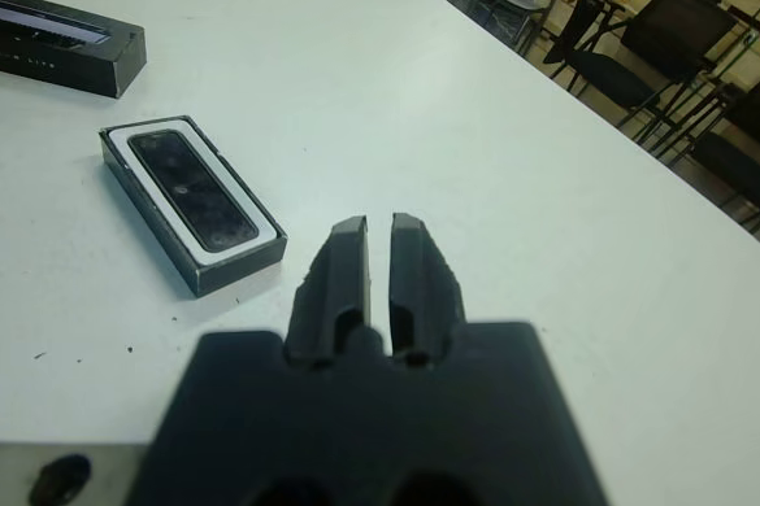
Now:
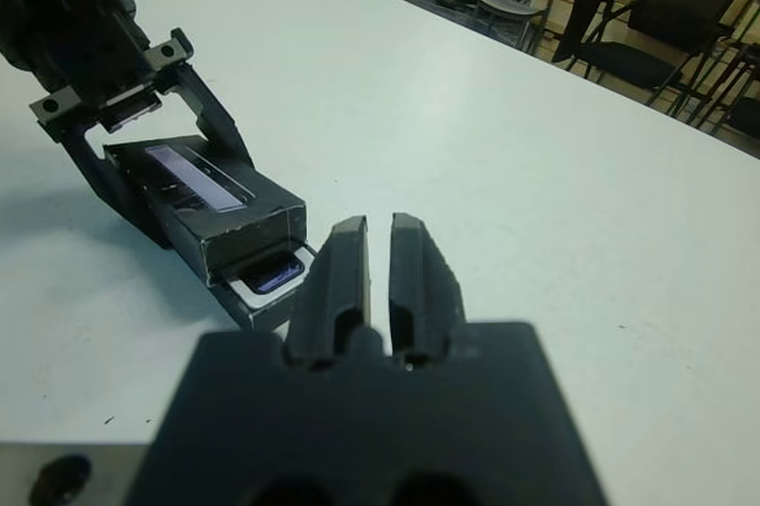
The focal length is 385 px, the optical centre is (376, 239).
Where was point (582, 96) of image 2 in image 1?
[560, 110]
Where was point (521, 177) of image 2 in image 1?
[487, 181]
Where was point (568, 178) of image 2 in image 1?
[530, 189]
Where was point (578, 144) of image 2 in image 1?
[546, 158]
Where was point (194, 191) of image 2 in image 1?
moved
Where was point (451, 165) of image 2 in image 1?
[424, 157]
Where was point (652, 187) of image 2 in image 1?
[603, 211]
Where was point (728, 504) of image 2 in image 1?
out of view
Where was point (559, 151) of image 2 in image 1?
[527, 161]
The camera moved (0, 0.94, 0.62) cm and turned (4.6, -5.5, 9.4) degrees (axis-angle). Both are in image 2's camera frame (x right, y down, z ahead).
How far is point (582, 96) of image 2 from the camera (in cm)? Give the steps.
Same point in image 1: (560, 110)
Lens distortion: small
Corrected for the turn = (560, 110) rotated by (-4.6, 5.5, -9.4) degrees = (580, 106)
Disparity in y = 106 − 96 = 10 px
Pixels from centre = 106 − 239 = -133 px
Depth = (focal length × move down − pixels from centre × move ahead) / disparity = (385 × 0.94 − (-133) × 0.62) / 10 = (361.9 − (-82.46)) / 10 = 444.36 / 10 = 44.4 cm
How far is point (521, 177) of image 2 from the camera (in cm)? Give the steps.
Same point in image 1: (487, 181)
Lens distortion: small
Corrected for the turn = (487, 181) rotated by (-4.6, 5.5, -9.4) degrees = (518, 190)
Disparity in y = 190 − 177 = 13 px
Pixels from centre = 190 − 239 = -49 px
Depth = (focal length × move down − pixels from centre × move ahead) / disparity = (385 × 0.94 − (-49) × 0.62) / 13 = (361.9 − (-30.38)) / 13 = 392.28 / 13 = 30.2 cm
